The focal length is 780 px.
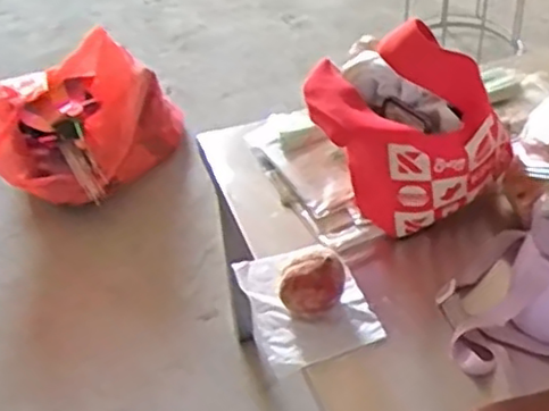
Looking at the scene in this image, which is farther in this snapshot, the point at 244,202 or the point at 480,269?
the point at 244,202

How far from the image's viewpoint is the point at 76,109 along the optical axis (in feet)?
7.169

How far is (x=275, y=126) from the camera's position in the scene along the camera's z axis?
1227 mm

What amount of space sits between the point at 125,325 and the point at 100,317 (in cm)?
7.0

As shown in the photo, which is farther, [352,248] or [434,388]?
[352,248]

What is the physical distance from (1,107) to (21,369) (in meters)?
0.759

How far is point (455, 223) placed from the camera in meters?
1.073

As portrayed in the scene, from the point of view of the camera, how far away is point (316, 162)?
3.758 feet

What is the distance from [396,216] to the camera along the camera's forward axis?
3.275 ft

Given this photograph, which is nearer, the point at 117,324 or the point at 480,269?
the point at 480,269

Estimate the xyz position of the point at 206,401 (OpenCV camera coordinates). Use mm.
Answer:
(-128, 371, 1500)

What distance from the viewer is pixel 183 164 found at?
2014 millimetres

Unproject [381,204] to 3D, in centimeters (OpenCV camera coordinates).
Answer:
(14.1, -0.1, 102.1)

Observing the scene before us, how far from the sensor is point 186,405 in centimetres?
149.7

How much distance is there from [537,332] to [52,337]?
1133mm

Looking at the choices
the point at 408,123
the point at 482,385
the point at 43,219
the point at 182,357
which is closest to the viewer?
the point at 482,385

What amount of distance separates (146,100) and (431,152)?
1249 millimetres

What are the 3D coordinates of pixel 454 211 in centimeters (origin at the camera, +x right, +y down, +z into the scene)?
(23.9, 0.9, 102.3)

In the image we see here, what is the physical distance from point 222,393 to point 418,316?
2.100 feet

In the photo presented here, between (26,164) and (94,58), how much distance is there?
0.339 meters

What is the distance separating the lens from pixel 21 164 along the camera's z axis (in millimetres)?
2129

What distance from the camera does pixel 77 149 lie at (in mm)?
2022

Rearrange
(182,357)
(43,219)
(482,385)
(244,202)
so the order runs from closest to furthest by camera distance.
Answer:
(482,385) → (244,202) → (182,357) → (43,219)
